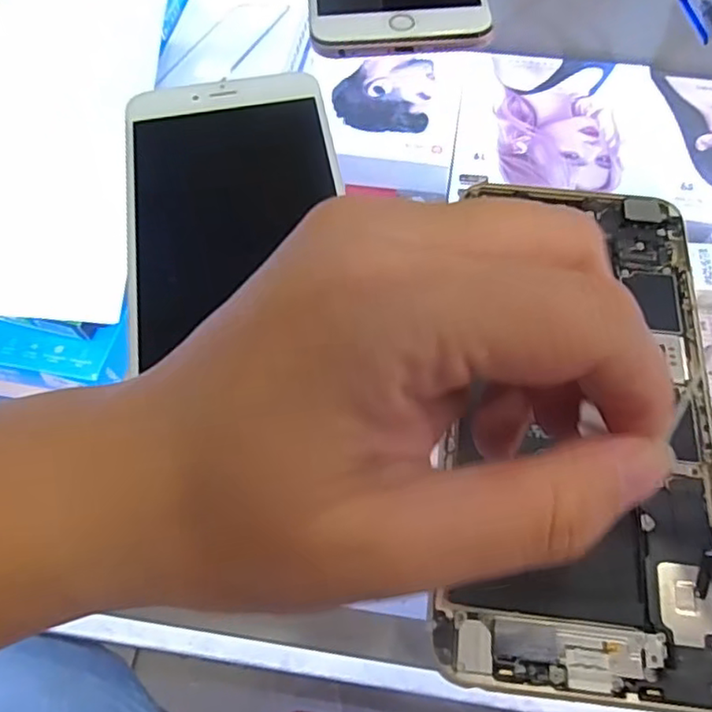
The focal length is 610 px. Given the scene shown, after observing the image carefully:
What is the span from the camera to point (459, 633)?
14.9 cm

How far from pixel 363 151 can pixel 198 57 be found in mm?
147

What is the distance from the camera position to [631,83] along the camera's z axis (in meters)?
0.555

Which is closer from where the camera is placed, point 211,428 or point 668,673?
point 211,428

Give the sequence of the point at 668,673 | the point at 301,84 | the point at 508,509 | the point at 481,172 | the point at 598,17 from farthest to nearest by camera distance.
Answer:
1. the point at 598,17
2. the point at 481,172
3. the point at 301,84
4. the point at 668,673
5. the point at 508,509

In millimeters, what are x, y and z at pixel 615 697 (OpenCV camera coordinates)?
(61, 80, 141)

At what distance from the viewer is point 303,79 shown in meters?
0.242

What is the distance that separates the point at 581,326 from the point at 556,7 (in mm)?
663

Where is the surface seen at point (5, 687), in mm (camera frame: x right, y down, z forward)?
(-249, 236, 451)

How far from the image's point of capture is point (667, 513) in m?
0.161

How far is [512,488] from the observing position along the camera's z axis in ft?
0.327

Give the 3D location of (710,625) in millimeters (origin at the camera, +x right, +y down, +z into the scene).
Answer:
(89, 67, 148)

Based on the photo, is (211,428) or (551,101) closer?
(211,428)

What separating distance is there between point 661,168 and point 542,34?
0.214 metres

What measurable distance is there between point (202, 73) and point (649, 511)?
442mm

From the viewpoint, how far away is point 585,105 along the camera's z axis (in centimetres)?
55.2

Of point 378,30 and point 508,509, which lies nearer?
point 508,509

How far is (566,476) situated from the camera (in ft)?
0.330

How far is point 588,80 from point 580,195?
430 millimetres

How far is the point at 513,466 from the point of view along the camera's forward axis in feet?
0.336

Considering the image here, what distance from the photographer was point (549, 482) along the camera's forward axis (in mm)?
100

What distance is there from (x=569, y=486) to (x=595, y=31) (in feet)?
2.046

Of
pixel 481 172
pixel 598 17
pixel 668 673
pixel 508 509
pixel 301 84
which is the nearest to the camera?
pixel 508 509
